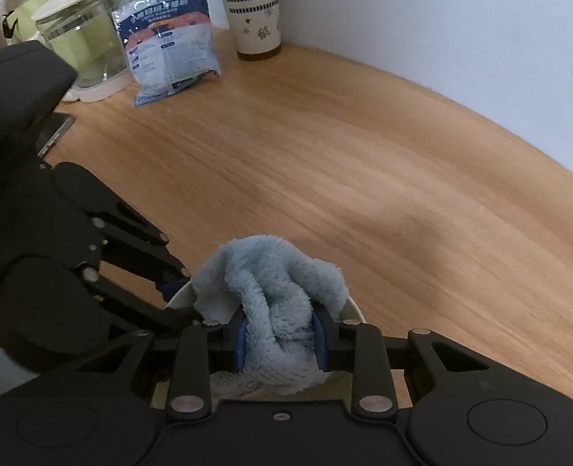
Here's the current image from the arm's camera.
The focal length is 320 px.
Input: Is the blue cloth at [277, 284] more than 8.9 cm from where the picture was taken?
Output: yes
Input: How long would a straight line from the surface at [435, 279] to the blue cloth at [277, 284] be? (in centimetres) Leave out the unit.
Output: 14.8
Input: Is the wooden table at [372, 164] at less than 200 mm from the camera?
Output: no
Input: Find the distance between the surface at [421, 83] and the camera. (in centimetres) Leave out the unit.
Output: 33.1
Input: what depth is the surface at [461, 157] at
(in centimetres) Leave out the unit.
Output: 27.5
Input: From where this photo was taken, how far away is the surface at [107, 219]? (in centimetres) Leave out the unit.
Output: 15.2
